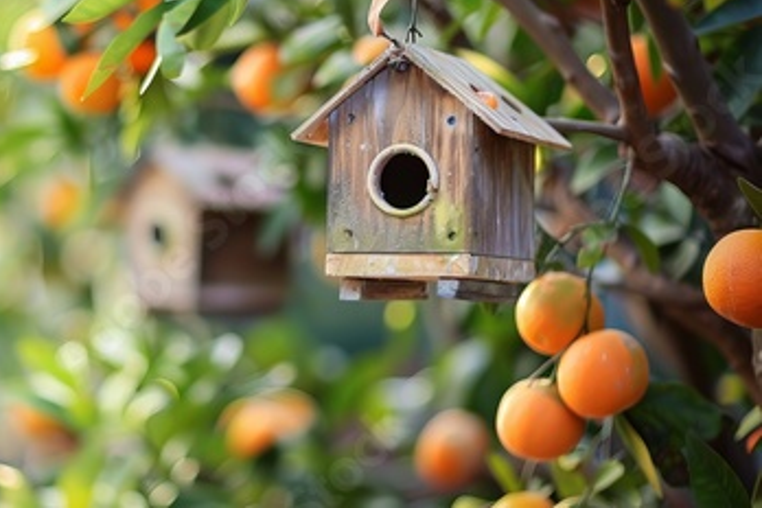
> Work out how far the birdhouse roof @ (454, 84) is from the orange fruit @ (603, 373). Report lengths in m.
0.25m
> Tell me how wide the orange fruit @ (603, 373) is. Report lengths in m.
0.07m
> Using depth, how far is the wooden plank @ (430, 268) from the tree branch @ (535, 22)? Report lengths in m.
0.26m
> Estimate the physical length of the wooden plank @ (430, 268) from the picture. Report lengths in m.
0.15m
